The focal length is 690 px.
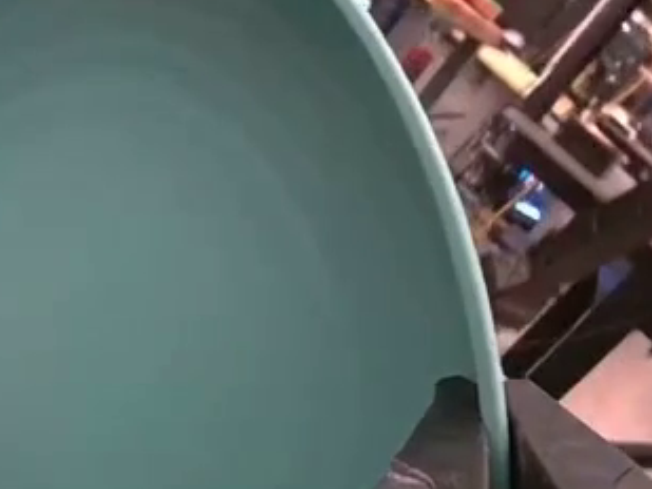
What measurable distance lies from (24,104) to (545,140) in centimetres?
113.6

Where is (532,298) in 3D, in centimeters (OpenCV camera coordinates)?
(19.2, 4.9, 61.3)

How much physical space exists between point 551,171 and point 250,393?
43.87 inches

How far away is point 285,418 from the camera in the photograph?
14.4 centimetres

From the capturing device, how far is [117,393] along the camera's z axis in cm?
16.2

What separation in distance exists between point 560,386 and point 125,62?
124.7 cm

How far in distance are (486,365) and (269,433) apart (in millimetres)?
70

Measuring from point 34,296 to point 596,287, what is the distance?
4.074 ft

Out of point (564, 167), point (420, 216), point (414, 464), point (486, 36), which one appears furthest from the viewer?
point (486, 36)

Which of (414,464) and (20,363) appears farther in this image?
(20,363)

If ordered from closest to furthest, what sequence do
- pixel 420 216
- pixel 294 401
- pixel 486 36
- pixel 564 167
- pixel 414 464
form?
pixel 414 464
pixel 420 216
pixel 294 401
pixel 564 167
pixel 486 36

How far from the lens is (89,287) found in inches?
6.44

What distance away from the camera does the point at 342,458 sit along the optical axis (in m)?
0.136

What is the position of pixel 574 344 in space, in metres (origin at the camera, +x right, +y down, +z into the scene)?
(0.468, 0.187, 1.226)

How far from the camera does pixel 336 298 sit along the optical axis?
0.136 meters

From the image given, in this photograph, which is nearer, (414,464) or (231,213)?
(414,464)

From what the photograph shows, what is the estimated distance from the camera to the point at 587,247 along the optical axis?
1.872 feet

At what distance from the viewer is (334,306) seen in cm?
13.7

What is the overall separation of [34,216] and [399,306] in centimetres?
9.1

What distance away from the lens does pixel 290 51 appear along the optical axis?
132 millimetres

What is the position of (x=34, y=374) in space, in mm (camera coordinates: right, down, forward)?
(-66, 30, 168)

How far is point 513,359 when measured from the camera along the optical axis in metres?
1.349

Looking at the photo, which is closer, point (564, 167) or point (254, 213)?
point (254, 213)
